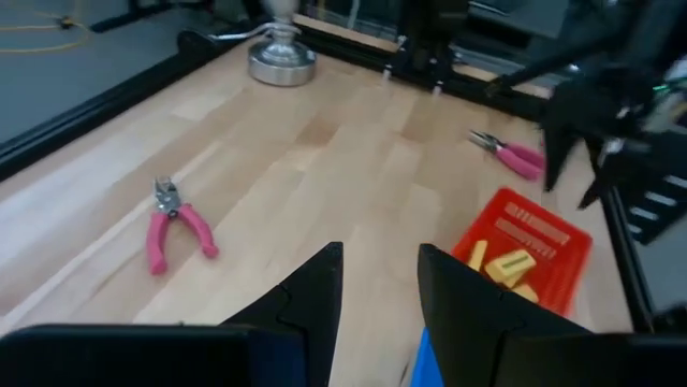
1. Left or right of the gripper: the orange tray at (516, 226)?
right
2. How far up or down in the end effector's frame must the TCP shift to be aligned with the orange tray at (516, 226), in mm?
down: 118 millimetres
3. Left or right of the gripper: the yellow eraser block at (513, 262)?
right
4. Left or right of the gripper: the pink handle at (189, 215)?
left
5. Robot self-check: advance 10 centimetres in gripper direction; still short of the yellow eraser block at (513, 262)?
yes
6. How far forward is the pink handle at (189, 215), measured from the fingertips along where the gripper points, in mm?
256 millimetres
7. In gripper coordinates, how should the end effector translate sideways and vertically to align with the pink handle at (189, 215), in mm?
left: 185 millimetres, then down: 94 millimetres
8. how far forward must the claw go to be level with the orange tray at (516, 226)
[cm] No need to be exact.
28 centimetres
